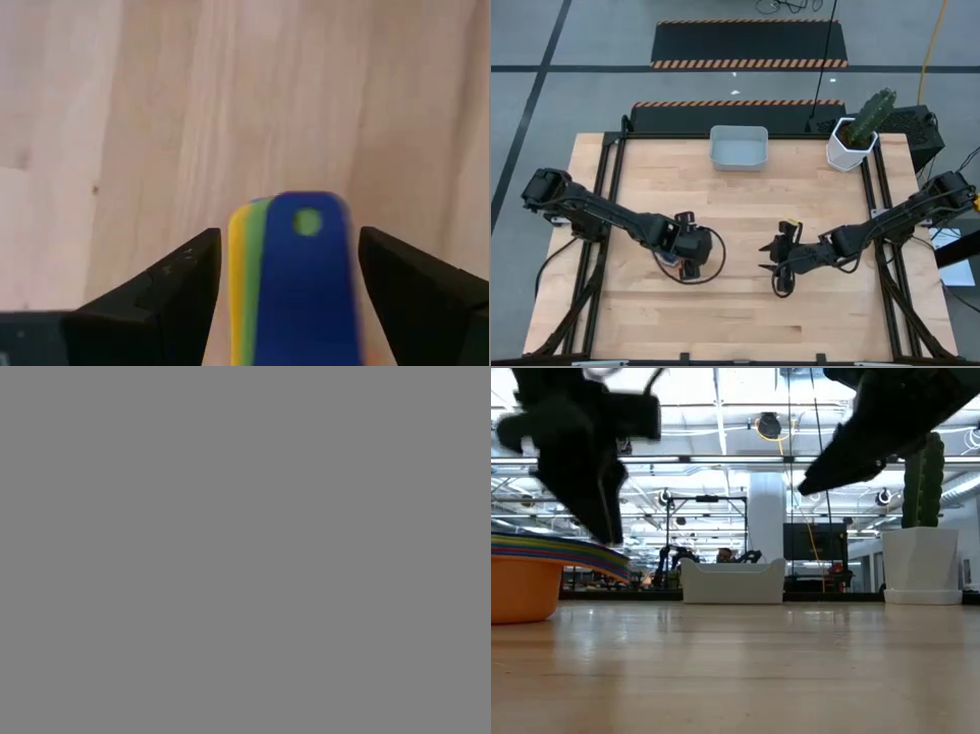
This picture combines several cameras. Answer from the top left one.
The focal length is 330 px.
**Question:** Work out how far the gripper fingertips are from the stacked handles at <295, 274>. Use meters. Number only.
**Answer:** 0.011

